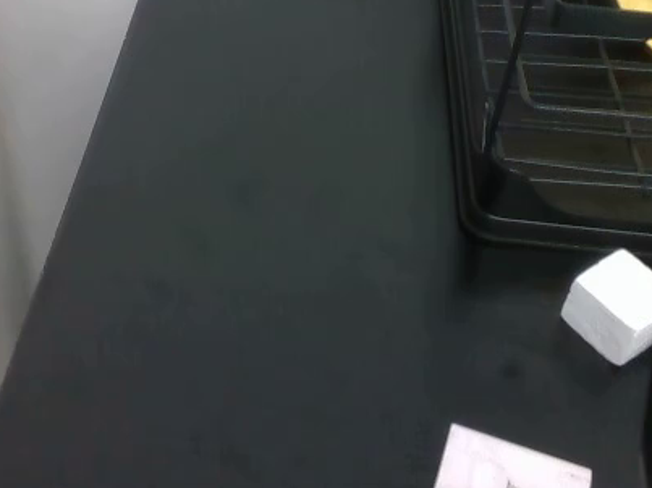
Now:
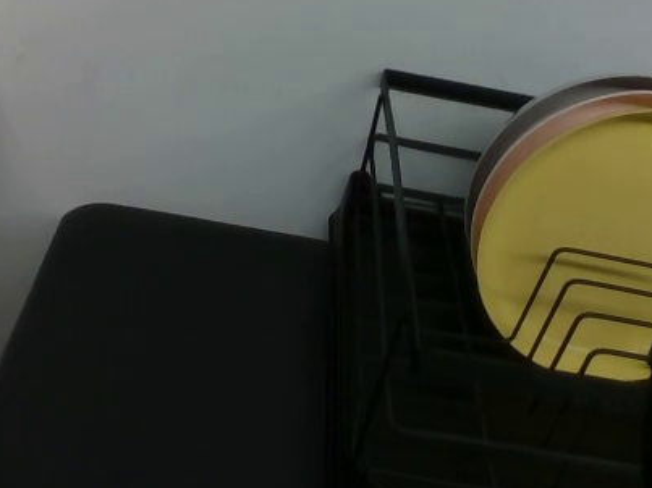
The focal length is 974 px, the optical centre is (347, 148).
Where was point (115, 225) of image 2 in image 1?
out of view
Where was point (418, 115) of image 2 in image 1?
out of view
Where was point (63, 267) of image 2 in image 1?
[161, 1]
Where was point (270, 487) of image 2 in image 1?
[398, 188]
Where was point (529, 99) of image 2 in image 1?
out of view
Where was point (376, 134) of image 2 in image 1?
out of view
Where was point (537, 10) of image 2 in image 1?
out of view
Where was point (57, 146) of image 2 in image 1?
out of view
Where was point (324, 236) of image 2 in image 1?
out of view
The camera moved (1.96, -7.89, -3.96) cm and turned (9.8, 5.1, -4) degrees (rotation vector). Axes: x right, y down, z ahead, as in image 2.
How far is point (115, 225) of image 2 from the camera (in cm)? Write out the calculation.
Same point in image 1: out of view, so can't triangulate
Depth ≈ 72.7 cm
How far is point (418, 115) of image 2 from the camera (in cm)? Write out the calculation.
Same point in image 1: out of view, so can't triangulate
Depth ≈ 74.7 cm
